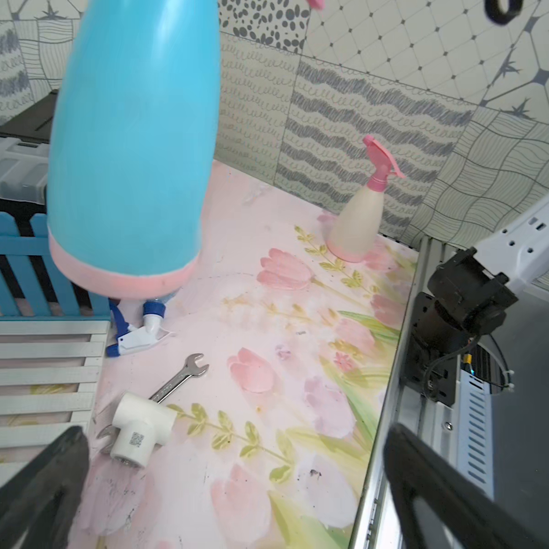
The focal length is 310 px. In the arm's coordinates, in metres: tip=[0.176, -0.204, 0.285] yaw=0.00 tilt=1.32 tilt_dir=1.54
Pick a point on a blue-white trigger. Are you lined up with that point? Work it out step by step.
Blue-white trigger: at (134, 336)
Spot straight below the gripper: below the image
Error right in the image ≈ -0.111 m
Error up in the image ≈ 0.212 m
Image right, in the arm's axes = (cos(yaw), sin(yaw)) = (cos(0.00), sin(0.00)) = (1.000, 0.000)
Image up, in the arm's axes = (-sin(yaw), cos(yaw)) = (0.000, 1.000)
Move = error right × image right + error up × image up = -0.111 × (1.000, 0.000) + 0.212 × (0.000, 1.000) = (-0.111, 0.212) m
Target = tip + move = (0.176, -0.204) + (-0.111, 0.212) = (0.065, 0.008) m
Length of the move = √((-0.111)² + 0.212²) = 0.239 m
Lined up (within 0.02 m)? 0.239 ≥ 0.02, so no
